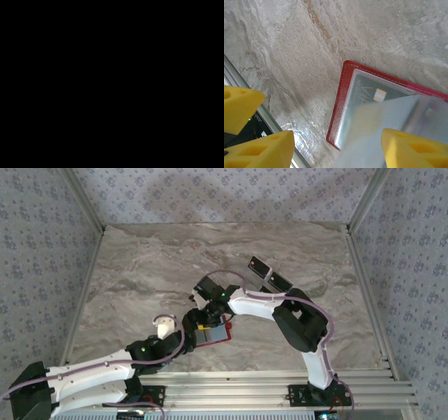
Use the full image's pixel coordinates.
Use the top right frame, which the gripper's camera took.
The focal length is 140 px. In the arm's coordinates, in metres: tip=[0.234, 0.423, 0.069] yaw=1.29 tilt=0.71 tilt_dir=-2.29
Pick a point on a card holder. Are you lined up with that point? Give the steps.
Card holder: pixel (343, 101)
Where the gripper would land if it went straight down: (366, 116)
Error right in the picture ≈ -0.028 m
Error up in the picture ≈ 0.008 m
Picture right, in the arm's axes = (cos(yaw), sin(yaw)) = (cos(1.29), sin(1.29)) = (0.277, 0.961)
Picture up, in the arm's axes = (-sin(yaw), cos(yaw)) = (-0.961, 0.277)
Move = error right × picture right + error up × picture up = -0.028 × (0.277, 0.961) + 0.008 × (-0.961, 0.277) = (-0.015, -0.025) m
New position = tip + move = (0.234, 0.423) + (-0.015, -0.025) = (0.219, 0.398) m
Length of the move = √((-0.015)² + (-0.025)²) = 0.029 m
Lined up (within 0.02 m)? 0.029 ≥ 0.02, so no
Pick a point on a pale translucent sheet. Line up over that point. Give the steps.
Pale translucent sheet: pixel (388, 122)
Where the gripper would land if it went straight down: (366, 116)
Error right in the picture ≈ 0.020 m
Error up in the picture ≈ 0.000 m
Picture right, in the arm's axes = (cos(yaw), sin(yaw)) = (cos(1.29), sin(1.29)) = (0.277, 0.961)
Picture up, in the arm's axes = (-sin(yaw), cos(yaw)) = (-0.961, 0.277)
Move = error right × picture right + error up × picture up = 0.020 × (0.277, 0.961) + 0.000 × (-0.961, 0.277) = (0.006, 0.019) m
New position = tip + move = (0.234, 0.423) + (0.006, 0.019) = (0.240, 0.442) m
Length of the move = √(0.006² + 0.019²) = 0.01992 m
Lined up before the move (within 0.02 m)? 0.01992 < 0.02, so yes
